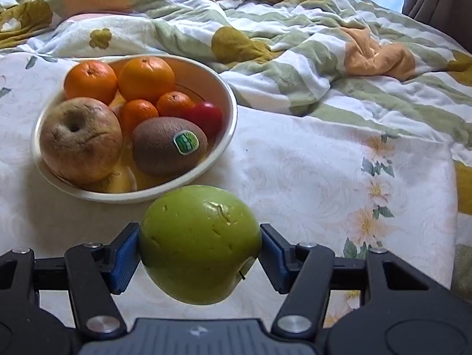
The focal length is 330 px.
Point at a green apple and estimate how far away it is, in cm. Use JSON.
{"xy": [200, 243], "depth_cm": 10.7}
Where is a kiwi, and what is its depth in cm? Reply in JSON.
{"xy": [169, 146], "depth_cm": 25.1}
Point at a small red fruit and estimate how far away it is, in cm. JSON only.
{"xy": [206, 118], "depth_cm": 29.1}
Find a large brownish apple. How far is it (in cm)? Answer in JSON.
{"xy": [82, 140], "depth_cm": 23.2}
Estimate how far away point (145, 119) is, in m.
0.289
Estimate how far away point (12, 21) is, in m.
0.906
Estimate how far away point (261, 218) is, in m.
0.252
